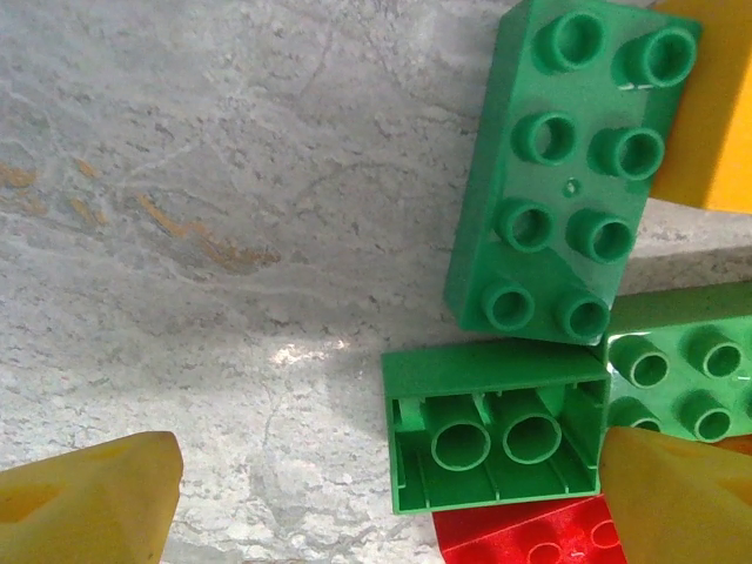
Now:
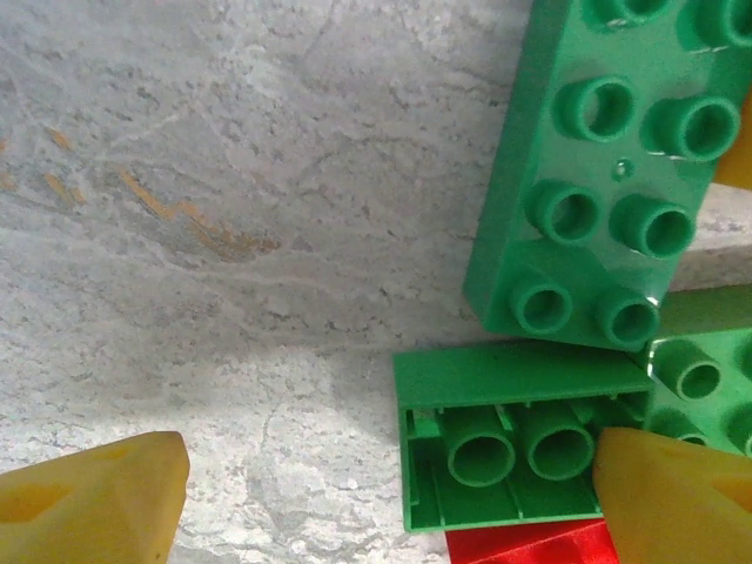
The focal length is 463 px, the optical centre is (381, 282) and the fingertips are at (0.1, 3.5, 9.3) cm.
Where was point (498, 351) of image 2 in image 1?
[475, 350]
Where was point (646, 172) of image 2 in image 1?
[592, 190]
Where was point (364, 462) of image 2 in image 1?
[358, 457]
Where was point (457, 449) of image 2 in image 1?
[439, 436]
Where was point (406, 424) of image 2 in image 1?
[392, 413]
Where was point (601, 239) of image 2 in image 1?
[557, 247]
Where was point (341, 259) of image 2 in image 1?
[334, 270]
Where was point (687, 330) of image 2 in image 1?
[639, 327]
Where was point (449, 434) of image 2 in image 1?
[432, 423]
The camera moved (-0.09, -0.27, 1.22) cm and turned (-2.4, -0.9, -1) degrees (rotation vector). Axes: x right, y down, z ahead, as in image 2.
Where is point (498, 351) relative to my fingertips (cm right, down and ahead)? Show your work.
Match in image 1: (475, 350)
Lens distortion: small
Corrected for the turn = (475, 350) rotated by (2.4, 0.9, 1) degrees = (481, 332)
Shift in y = 332 - 351 = -19 px
Pixels from centre = 332 - 282 = 50 px
Depth = (focal length × move down - pixels from centre × move ahead) / shift = (463 × (-0.27) - 50 × 1.22) / (-19) = (-125.01 - 61) / (-19) = -186.01 / (-19) = 9.8 cm
Right of the camera = (x - centre x) × depth / focal length = (498 - 381) × 9.8 / 463 = 2.5 cm
Down from the camera = (y - centre y) × depth / focal length = (351 - 282) × 9.8 / 463 = 1.5 cm
From the fingertips = (right, down, depth) - fingertips = (2.5, 1.5, 9.8) - (0.1, 3.5, 9.3) = (2.4, -2.0, 0.5) cm
Is that point where the fingertips would close? maybe
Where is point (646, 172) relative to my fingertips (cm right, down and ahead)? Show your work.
Match in image 1: (592, 190)
Lens distortion: small
Corrected for the turn = (592, 190) rotated by (2.4, 0.9, 1) degrees = (605, 173)
Shift in x = 605 - 646 = -41 px
Pixels from centre = 605 - 381 = 224 px
Depth = (focal length × move right - pixels from centre × move ahead) / shift = (463 × (-0.09) - 224 × 1.22) / (-41) = (-41.67 - 273.28) / (-41) = -314.95 / (-41) = 7.7 cm
Right of the camera = (x - centre x) × depth / focal length = (646 - 381) × 7.7 / 463 = 4.4 cm
Down from the camera = (y - centre y) × depth / focal length = (172 - 282) × 7.7 / 463 = -1.8 cm
From the fingertips = (right, down, depth) - fingertips = (4.4, -1.8, 7.7) - (0.1, 3.5, 9.3) = (4.3, -5.3, -1.6) cm
Is that point where the fingertips would close? no
